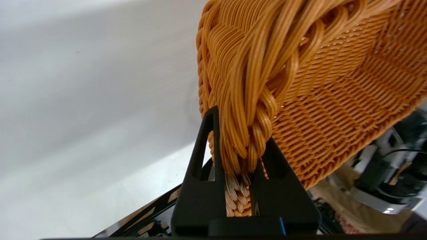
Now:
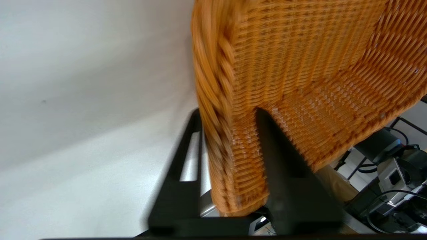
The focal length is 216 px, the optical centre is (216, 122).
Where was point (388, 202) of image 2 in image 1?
[392, 166]
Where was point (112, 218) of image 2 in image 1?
[132, 176]
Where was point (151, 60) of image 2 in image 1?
[150, 22]
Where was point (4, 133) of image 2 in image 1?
[51, 79]
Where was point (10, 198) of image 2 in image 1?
[54, 142]
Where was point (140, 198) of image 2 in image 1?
[153, 156]
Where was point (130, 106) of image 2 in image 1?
[138, 61]
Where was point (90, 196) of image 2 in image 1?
[113, 148]
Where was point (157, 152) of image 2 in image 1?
[163, 108]
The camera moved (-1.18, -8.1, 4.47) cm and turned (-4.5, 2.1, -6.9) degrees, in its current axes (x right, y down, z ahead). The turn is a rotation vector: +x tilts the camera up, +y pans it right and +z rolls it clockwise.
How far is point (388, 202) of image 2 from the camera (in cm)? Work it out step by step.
Match in image 1: (392, 166)
Lens distortion: small
Without the rotation = (392, 166) rotated by (4.5, -2.1, 6.9) degrees = (371, 167)
Disparity in y = 167 − 202 = -35 px
Pixels from centre = 167 − 122 = 45 px
Depth = (focal length × move down − pixels from centre × move ahead) / disparity = (216 × (-8.1) − 45 × 4.47) / (-35) = (-1749.6 − 201.15) / (-35) = -1950.75 / (-35) = 55.7 cm
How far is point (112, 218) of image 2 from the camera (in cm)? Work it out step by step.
Match in image 1: (132, 176)
Lens distortion: small
Without the rotation = (132, 176) rotated by (4.5, -2.1, 6.9) degrees = (119, 148)
Disparity in y = 148 − 218 = -70 px
Pixels from centre = 148 − 122 = 26 px
Depth = (focal length × move down − pixels from centre × move ahead) / disparity = (216 × (-8.1) − 26 × 4.47) / (-70) = (-1749.6 − 116.22) / (-70) = -1865.82 / (-70) = 26.7 cm
